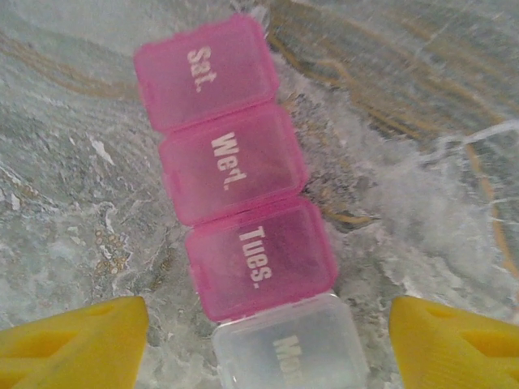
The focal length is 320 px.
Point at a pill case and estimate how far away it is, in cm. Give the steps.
Pixel: (203, 74)
Edge pixels: (140, 93), (268, 52)
Span in the image = sqrt((268 - 140)**2 + (93 - 52)**2) = 134 px
Actual span ~ 4.0 cm
Distance from the camera = focal length * actual span / span in the image = 320 * 4.0 / 134 = 9.6 cm
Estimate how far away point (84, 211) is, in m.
0.118
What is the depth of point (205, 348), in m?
0.113
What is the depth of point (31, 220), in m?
0.119
